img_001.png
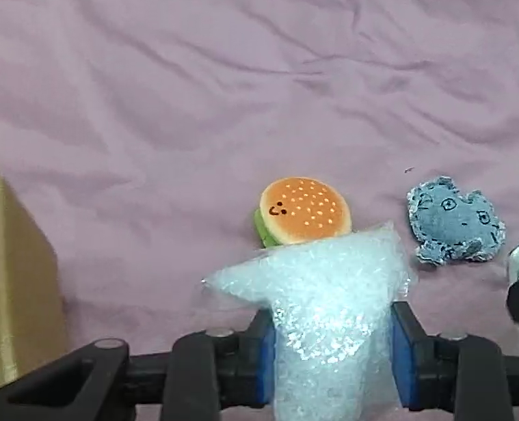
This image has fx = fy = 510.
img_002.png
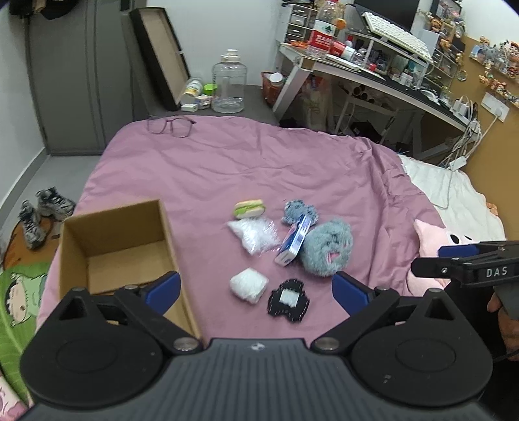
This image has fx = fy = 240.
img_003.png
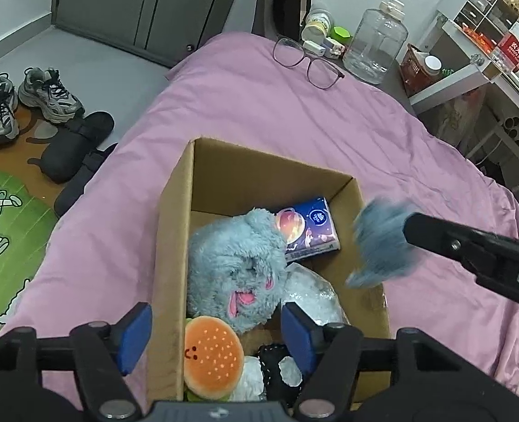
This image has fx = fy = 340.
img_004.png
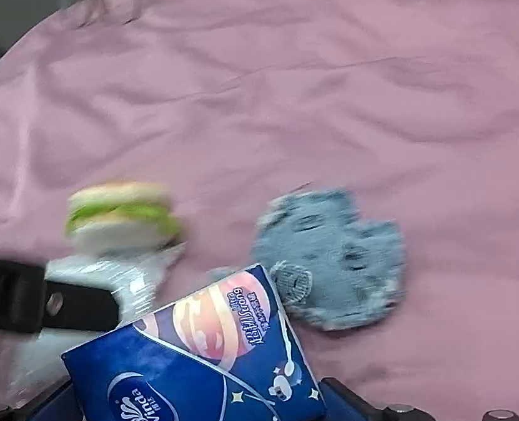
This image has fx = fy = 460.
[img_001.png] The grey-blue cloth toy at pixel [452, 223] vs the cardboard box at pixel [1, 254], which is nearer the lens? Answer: That would be the cardboard box.
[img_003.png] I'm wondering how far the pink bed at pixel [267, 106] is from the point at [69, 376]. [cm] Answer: Roughly 42.0 centimeters in a straight line.
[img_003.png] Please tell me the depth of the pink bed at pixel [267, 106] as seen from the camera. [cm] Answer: Depth: 48.1 centimeters.
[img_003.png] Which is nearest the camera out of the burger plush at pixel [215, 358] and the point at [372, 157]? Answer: The burger plush at pixel [215, 358] is nearer.
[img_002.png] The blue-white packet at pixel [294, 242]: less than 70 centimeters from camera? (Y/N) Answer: Y.
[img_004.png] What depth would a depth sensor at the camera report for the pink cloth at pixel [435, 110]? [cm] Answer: Approximately 23.6 centimeters.
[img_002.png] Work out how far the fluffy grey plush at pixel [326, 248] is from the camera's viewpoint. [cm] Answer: Depth: 34.6 centimeters.
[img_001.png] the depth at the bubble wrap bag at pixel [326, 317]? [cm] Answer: Close to 13.5 centimeters.
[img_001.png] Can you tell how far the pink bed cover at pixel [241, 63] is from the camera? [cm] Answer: 36.8 centimeters from the camera.
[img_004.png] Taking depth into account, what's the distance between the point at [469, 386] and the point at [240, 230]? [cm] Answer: Roughly 12.1 centimeters.
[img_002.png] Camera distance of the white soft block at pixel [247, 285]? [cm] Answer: Looks like 32.7 centimeters.
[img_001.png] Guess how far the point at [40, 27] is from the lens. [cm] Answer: 35.4 centimeters or so.
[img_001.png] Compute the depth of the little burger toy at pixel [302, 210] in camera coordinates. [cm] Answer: It's about 27.7 centimeters away.
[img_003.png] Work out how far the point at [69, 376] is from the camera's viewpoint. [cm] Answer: Estimated at 19.7 centimeters.
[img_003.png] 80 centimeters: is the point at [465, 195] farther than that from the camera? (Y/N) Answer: N.
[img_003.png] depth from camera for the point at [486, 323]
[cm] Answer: 40.8 centimeters.
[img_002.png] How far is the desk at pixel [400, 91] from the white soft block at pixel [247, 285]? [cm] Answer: Around 80.7 centimeters, point to point.
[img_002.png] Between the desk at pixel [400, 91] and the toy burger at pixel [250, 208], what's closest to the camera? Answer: The toy burger is nearer the lens.
